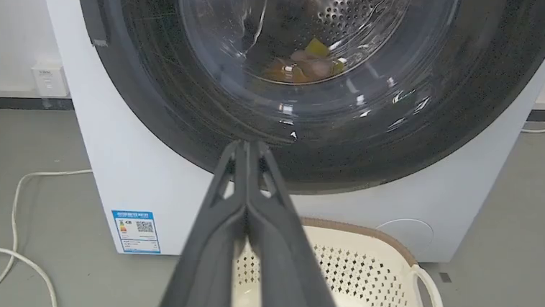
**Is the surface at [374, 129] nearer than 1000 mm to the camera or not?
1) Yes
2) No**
1)

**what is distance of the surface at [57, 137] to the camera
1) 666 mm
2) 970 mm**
2)

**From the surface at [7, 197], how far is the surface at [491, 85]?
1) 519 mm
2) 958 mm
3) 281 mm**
2)

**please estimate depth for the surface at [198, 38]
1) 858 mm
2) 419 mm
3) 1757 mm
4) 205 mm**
2)

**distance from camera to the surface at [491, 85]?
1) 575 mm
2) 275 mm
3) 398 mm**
3)

